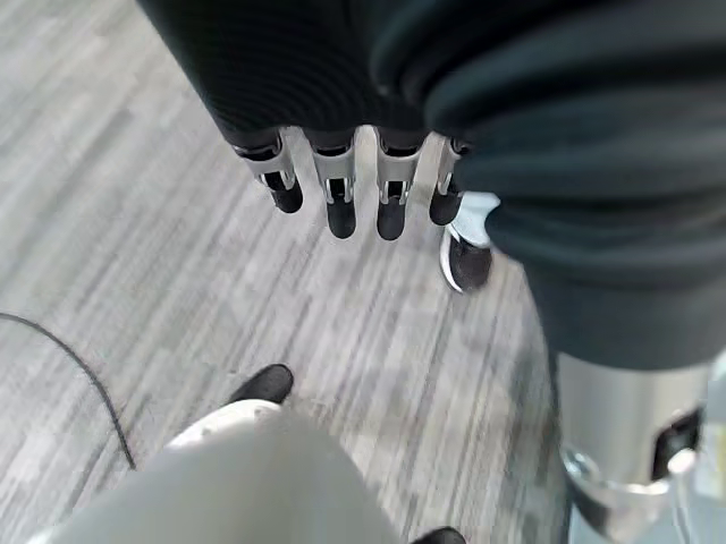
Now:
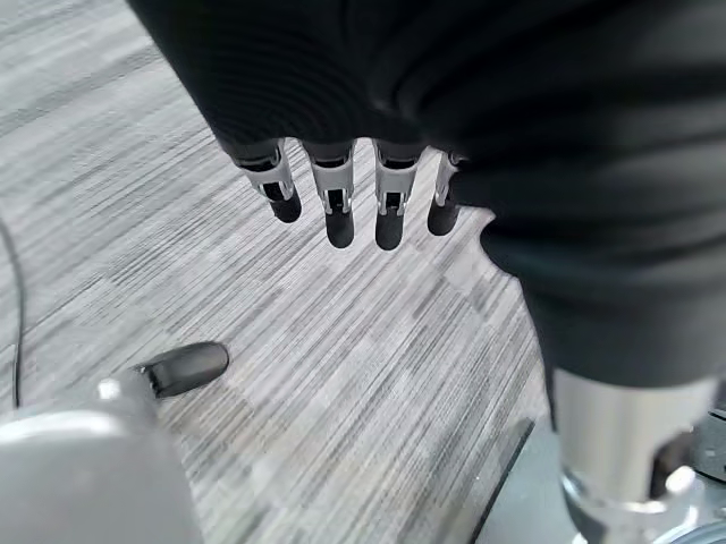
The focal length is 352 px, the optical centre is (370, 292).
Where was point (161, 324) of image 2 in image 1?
[223, 368]
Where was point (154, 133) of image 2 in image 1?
[142, 203]
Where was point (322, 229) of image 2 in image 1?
[325, 226]
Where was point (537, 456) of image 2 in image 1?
hidden
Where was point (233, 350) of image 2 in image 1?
[291, 365]
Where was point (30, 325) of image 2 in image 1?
[118, 411]
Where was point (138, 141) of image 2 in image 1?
[132, 216]
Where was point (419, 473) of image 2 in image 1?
[501, 409]
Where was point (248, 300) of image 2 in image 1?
[287, 317]
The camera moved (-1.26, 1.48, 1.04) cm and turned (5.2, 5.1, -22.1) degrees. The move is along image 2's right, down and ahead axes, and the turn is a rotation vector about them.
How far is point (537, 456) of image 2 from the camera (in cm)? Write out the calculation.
Same point in image 1: hidden, so can't triangulate
Depth: about 61.6 cm
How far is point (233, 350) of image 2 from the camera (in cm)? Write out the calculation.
Same point in image 1: (291, 365)
Lens distortion: small
Without the rotation = (291, 365) rotated by (-5.2, -5.1, 22.1) degrees = (227, 357)
Disparity in y = 357 - 350 = 7 px, too small to triangulate
Depth: about 52.6 cm
